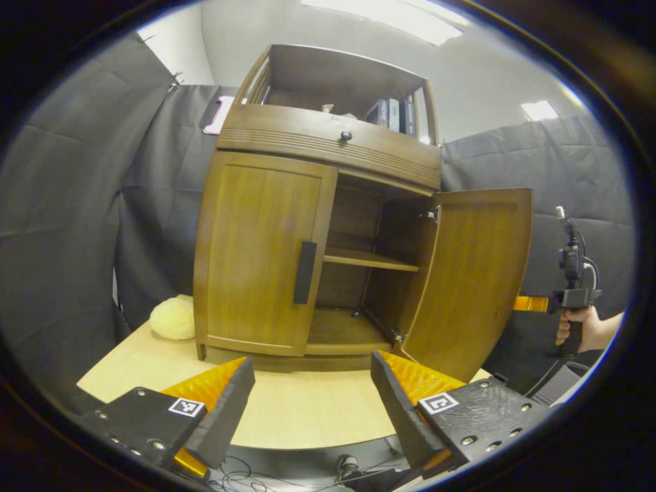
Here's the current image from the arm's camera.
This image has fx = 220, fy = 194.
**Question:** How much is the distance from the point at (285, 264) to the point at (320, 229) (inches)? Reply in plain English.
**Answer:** The actual distance between the point at (285, 264) and the point at (320, 229) is close to 2.1 inches.

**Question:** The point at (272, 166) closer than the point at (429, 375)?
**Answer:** no

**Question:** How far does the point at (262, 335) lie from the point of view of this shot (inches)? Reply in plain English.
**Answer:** The camera sees the point at (262, 335) at a depth of 8.8 inches.

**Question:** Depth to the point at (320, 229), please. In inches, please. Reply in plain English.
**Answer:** The point at (320, 229) sits 8.8 inches from the camera.

